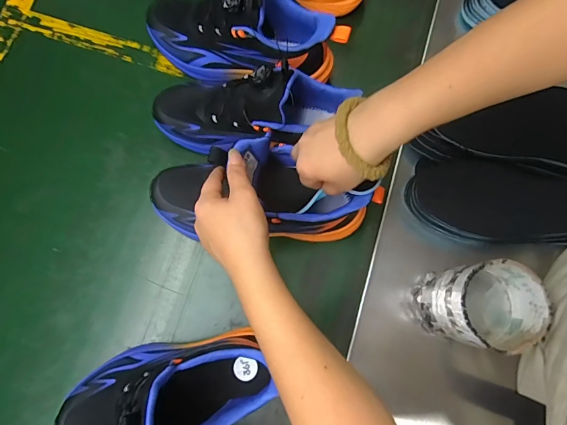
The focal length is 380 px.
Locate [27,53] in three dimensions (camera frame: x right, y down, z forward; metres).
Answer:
(-0.370, -0.229, 0.552)

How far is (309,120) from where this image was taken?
0.510 meters

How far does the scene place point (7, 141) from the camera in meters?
0.524

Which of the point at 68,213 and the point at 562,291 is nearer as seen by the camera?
the point at 562,291

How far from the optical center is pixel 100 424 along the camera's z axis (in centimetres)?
39.2

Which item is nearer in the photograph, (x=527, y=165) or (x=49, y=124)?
(x=527, y=165)

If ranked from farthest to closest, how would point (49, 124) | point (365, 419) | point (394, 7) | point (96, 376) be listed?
point (394, 7) > point (49, 124) > point (96, 376) > point (365, 419)

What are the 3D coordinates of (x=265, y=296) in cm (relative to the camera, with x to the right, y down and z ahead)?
(-1.4, 6.3, 28.8)

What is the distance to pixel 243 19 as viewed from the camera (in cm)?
44.7

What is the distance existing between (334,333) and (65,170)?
1.363 feet

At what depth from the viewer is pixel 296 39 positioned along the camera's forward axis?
1.694ft

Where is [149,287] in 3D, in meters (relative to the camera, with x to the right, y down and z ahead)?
(-0.167, 0.094, 0.478)

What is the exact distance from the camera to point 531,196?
449 mm

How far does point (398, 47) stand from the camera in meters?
0.582

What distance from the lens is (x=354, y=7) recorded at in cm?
56.0

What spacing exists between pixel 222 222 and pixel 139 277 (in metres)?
0.220

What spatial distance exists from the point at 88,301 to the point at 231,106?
29.8 cm

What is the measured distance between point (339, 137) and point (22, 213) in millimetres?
444

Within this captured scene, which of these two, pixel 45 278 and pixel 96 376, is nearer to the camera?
pixel 96 376

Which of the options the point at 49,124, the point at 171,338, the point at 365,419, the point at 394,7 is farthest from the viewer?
the point at 394,7

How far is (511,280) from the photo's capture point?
1.262 ft

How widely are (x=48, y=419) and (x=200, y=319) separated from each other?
20.5cm

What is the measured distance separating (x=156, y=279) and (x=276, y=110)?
25.7 centimetres
